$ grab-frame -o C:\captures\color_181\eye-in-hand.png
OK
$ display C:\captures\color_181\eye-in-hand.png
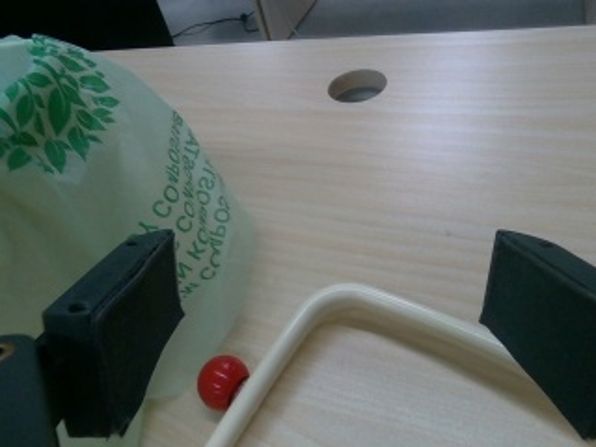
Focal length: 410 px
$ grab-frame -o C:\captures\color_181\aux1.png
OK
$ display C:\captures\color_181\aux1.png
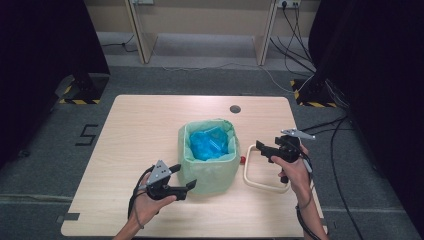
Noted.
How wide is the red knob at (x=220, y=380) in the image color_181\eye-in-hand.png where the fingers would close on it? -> about 0.8 in
